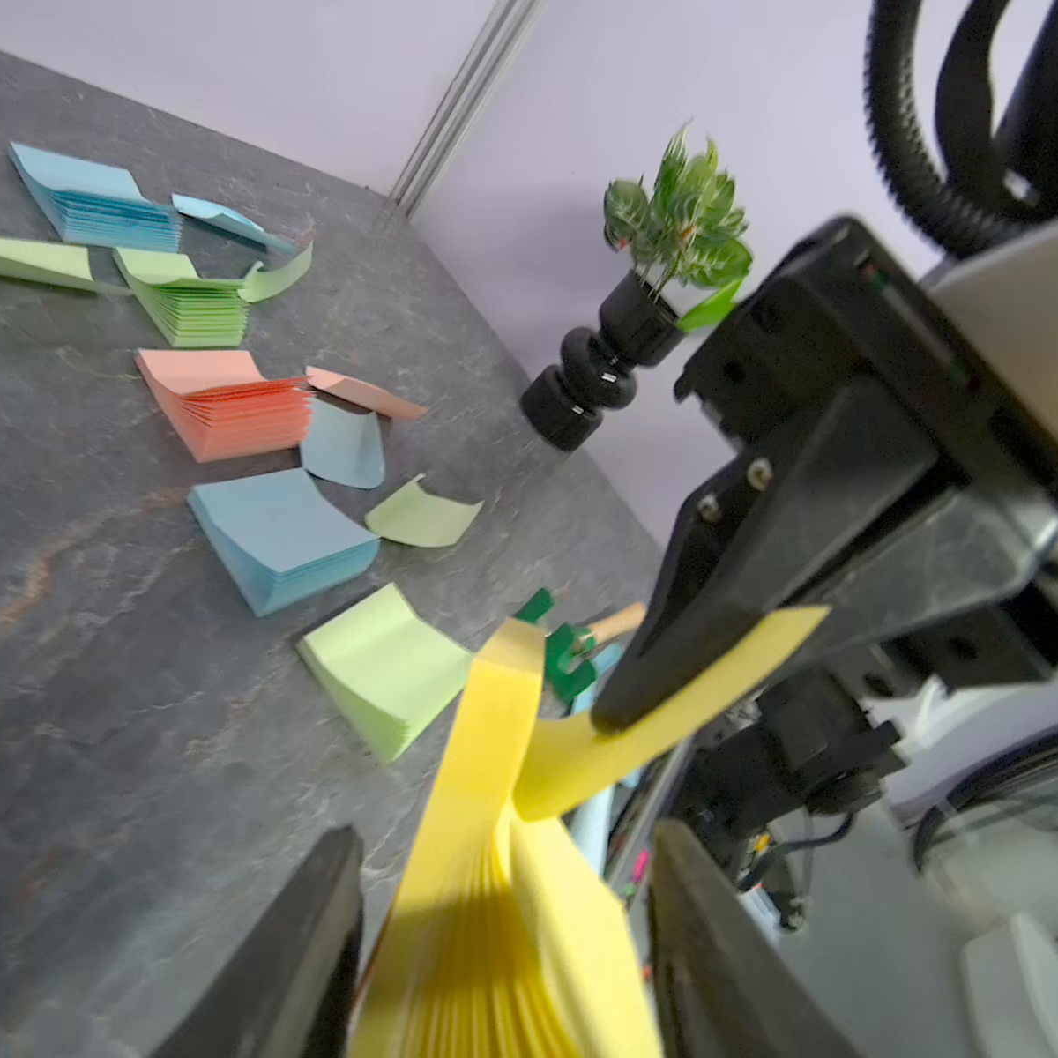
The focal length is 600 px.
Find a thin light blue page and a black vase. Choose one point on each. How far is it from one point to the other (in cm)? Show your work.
Thin light blue page: at (340, 446), depth ≈ 43.5 cm
Black vase: at (635, 336), depth ≈ 61.5 cm
Gap across the image ≈ 28.9 cm
Depth gap = 61.5 − 43.5 = 18.0 cm
Distance = √(gap across the image² + depth gap²) = √(28.9² + 18.0²) = 34.0 cm
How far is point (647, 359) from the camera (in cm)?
62.7
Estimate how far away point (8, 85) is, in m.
0.438
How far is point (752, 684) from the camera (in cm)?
9.7
